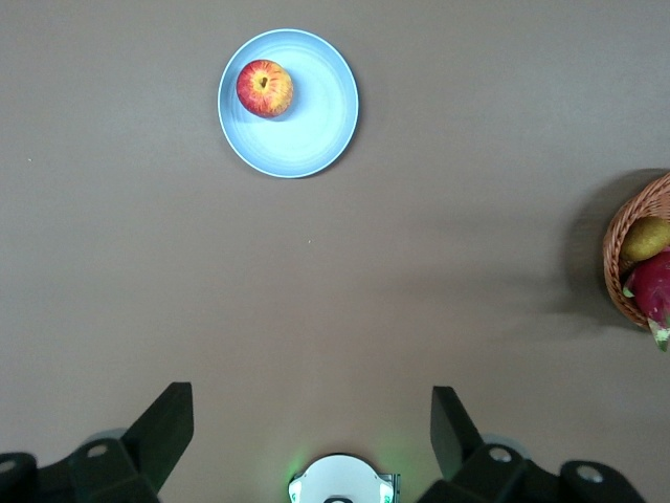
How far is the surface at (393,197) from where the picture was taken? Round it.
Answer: 61 centimeters.
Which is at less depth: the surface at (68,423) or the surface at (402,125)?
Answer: The surface at (402,125).
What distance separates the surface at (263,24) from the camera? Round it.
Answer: 56 centimeters.
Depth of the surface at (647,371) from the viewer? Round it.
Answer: 66 centimeters.
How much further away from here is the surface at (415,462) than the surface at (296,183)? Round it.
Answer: 11 centimeters.
